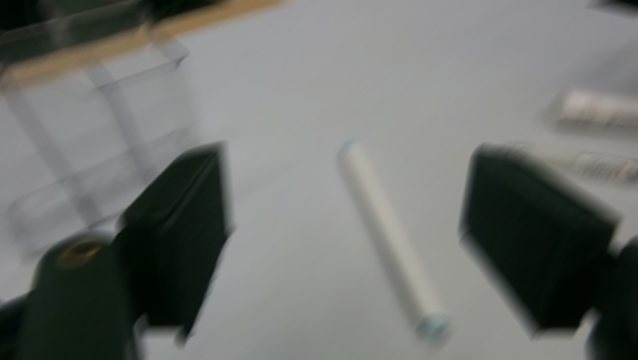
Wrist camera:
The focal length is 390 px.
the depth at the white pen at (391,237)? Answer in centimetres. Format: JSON {"result_cm": 22.7}
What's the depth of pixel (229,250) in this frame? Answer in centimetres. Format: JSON {"result_cm": 23.3}
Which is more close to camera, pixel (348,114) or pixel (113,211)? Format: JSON {"result": "pixel (113,211)"}
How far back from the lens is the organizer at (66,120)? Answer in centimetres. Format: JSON {"result_cm": 19.6}
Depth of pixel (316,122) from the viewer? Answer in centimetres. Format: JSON {"result_cm": 32.5}
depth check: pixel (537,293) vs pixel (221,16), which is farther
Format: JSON {"result": "pixel (221,16)"}
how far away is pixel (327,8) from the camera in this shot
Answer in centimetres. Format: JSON {"result_cm": 49.5}
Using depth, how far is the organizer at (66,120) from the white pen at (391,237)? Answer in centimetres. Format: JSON {"result_cm": 18.5}
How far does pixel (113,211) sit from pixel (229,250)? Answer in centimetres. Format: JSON {"result_cm": 8.2}
